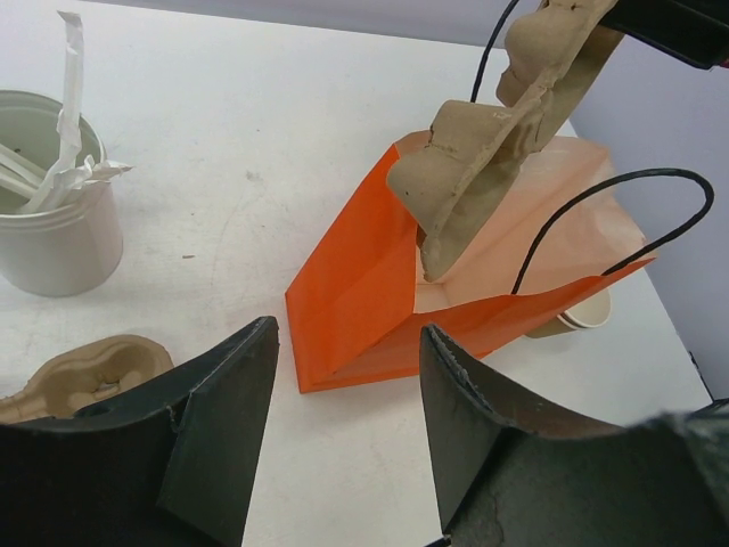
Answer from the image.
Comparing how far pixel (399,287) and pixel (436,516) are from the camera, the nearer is pixel (399,287).
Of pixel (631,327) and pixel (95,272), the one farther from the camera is pixel (631,327).
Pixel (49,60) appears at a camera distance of 487 millimetres.
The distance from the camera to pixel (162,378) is 93 millimetres.
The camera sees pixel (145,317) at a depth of 428 millimetres.
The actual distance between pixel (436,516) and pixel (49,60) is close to 644 millimetres.
